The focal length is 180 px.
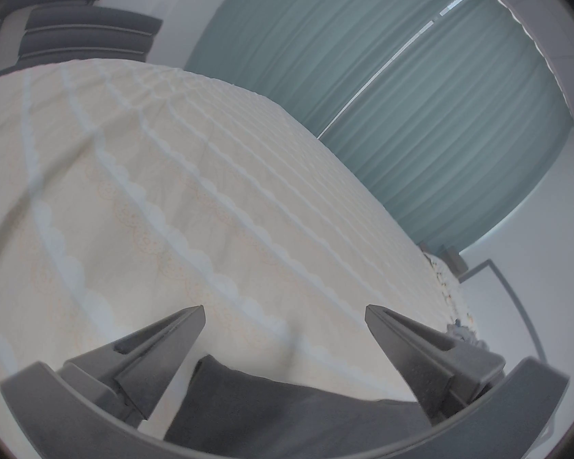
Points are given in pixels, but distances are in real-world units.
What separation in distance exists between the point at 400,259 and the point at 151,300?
27.04 inches

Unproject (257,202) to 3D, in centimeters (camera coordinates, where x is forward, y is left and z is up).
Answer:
(23.2, 4.0, 3.6)

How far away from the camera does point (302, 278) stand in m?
0.20

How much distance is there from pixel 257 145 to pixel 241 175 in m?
0.14

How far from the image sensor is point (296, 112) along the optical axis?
1250 millimetres

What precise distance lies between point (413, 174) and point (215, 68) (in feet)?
6.76

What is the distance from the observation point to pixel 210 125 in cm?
27.8

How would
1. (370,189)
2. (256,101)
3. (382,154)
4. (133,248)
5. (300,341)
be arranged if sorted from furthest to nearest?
(370,189)
(382,154)
(256,101)
(300,341)
(133,248)

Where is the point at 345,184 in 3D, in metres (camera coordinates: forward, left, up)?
(0.668, -0.232, 0.179)

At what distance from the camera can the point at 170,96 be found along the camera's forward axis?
0.24m

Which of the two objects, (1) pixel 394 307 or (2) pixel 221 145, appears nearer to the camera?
(2) pixel 221 145

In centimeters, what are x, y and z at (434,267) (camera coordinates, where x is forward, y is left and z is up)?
(103.8, -106.1, -28.4)

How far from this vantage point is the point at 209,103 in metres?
0.34

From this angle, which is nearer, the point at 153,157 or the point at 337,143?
the point at 153,157

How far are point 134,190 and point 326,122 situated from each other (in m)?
1.43

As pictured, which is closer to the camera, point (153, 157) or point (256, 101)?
point (153, 157)

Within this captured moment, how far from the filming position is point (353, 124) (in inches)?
45.91

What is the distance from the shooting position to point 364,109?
108.6 centimetres

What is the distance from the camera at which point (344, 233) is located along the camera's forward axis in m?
0.36

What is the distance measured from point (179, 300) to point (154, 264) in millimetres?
32

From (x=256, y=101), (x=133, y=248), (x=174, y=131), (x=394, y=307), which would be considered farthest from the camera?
(x=256, y=101)

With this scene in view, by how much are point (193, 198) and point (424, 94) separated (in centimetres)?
161.3

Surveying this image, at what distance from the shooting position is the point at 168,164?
166 mm
